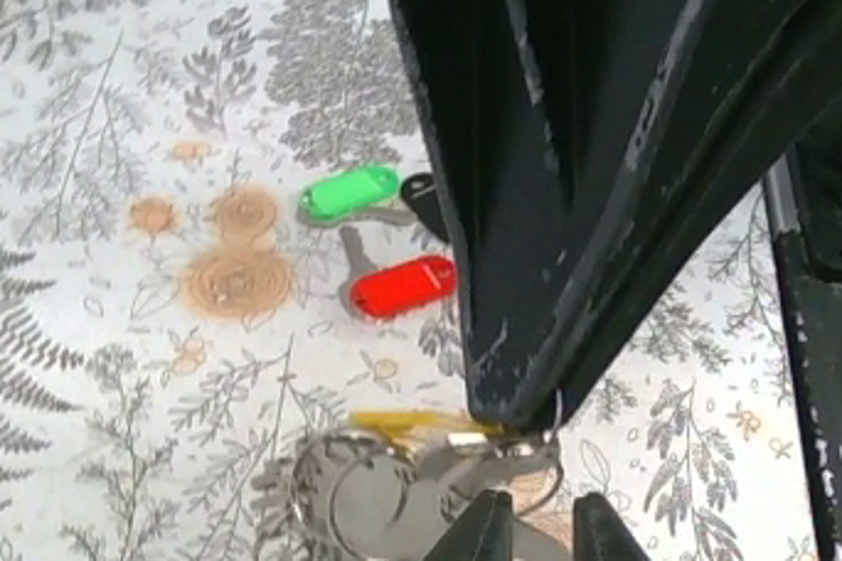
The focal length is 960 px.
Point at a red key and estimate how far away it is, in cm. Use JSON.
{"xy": [419, 281], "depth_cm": 40.2}
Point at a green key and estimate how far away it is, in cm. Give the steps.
Position in the image: (360, 188)
Opposite edges: (303, 209), (398, 173)
Apparent size = √((398 − 303)² + (209 − 173)²) = 102 px
Actual size ≈ 4.8 cm
Distance = focal length × actual size / apparent size = 960 × 4.8 / 102 = 45.2 cm
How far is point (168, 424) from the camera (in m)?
0.351
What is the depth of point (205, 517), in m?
0.329
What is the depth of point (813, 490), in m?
0.370
